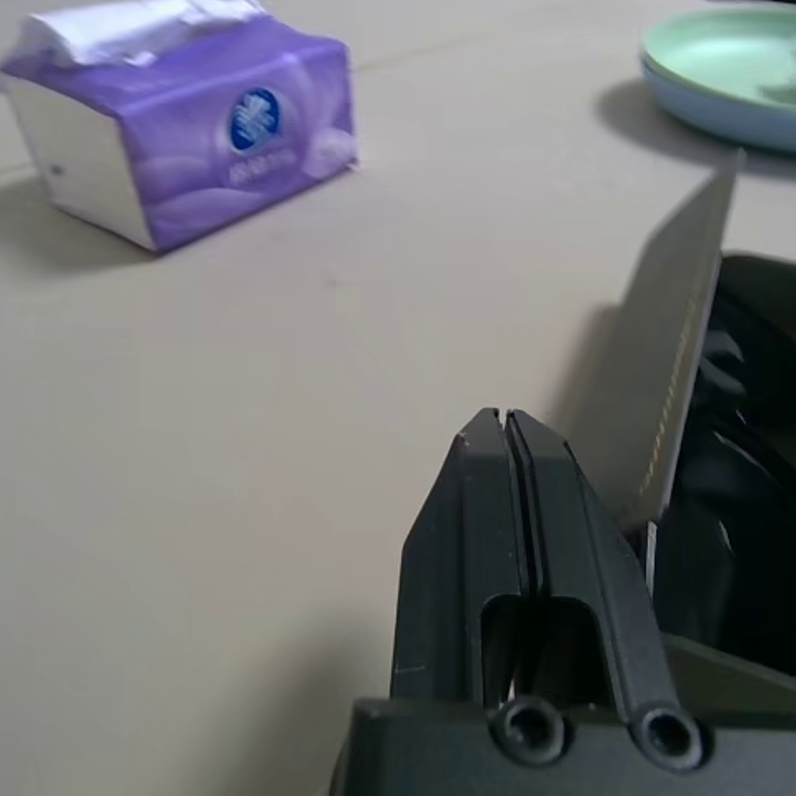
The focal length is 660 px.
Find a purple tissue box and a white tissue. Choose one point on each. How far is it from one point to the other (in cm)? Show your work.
Purple tissue box: at (174, 147), depth ≈ 25.3 cm
White tissue: at (130, 30), depth ≈ 26.4 cm
Offset across the image ≈ 5.6 cm
Depth offset = 26.4 - 25.3 = 1.1 cm
Total distance = sqrt(offset across the image^2 + depth offset^2) = sqrt(5.6^2 + 1.1^2) = 5.7 cm
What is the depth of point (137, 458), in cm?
19.0
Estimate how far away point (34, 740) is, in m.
0.132
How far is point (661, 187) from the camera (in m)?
0.325
